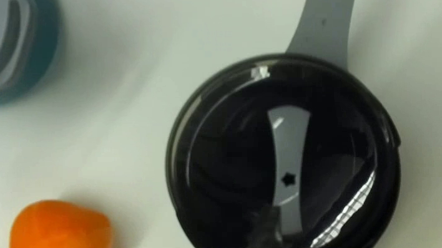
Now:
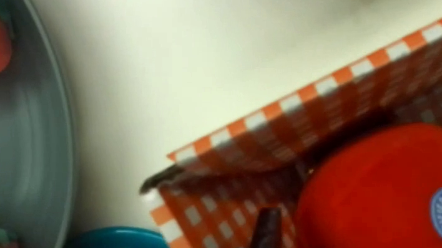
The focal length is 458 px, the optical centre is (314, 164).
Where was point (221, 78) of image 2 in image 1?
out of view
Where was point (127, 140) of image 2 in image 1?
out of view
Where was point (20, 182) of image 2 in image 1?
out of view
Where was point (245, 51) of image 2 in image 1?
out of view
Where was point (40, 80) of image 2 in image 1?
out of view
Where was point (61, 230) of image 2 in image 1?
out of view
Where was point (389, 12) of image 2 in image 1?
out of view
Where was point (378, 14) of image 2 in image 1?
out of view
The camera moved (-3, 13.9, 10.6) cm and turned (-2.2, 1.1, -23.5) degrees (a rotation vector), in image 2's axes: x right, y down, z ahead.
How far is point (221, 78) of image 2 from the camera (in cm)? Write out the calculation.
In image 1: out of view, so can't triangulate
Estimated depth ≈ 21.9 cm
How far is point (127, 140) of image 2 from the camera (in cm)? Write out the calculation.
In image 1: out of view, so can't triangulate
Estimated depth ≈ 22.2 cm
